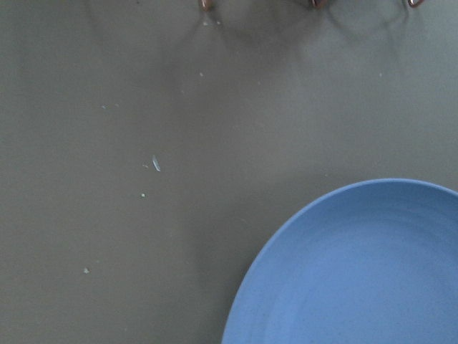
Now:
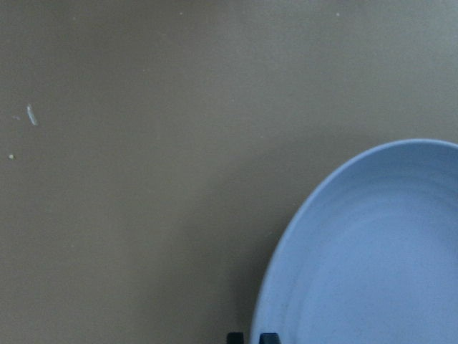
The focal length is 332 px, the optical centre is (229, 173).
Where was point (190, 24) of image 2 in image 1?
[266, 90]
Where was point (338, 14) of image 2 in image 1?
[380, 74]
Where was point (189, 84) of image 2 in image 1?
[267, 136]
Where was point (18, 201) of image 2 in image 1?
[147, 228]
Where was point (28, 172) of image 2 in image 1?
[154, 206]
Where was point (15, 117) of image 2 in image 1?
[144, 166]
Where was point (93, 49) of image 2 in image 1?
[197, 113]
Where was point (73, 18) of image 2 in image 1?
[182, 91]
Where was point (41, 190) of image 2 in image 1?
[163, 220]
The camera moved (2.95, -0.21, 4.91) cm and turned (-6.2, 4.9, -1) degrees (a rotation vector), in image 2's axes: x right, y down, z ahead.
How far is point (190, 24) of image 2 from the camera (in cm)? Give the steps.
Same point in image 1: (266, 90)
Lens distortion: small
Without the rotation = (266, 90) rotated by (6.2, -4.9, 1) degrees = (240, 52)
Parallax in x = 240 − 190 = 50 px
Pixels from centre = 240 − 229 = 11 px
Depth = (focal length × move right − pixels from centre × move ahead) ÷ parallax = (332 × 2.95 − 11 × 4.91) ÷ 50 = (979.4 − 54.01) ÷ 50 = 925.39 ÷ 50 = 18.5 cm
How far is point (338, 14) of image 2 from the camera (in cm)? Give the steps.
Same point in image 1: (380, 74)
Lens distortion: small
Without the rotation = (380, 74) rotated by (6.2, -4.9, 1) degrees = (354, 40)
Parallax in y = 40 − 14 = 26 px
Pixels from centre = 40 − 173 = -133 px
Depth = (focal length × move down − pixels from centre × move ahead) ÷ parallax = (332 × (-0.21) − (-133) × 4.91) ÷ 26 = (-69.72 − (-653.03)) ÷ 26 = 583.31 ÷ 26 = 22.4 cm
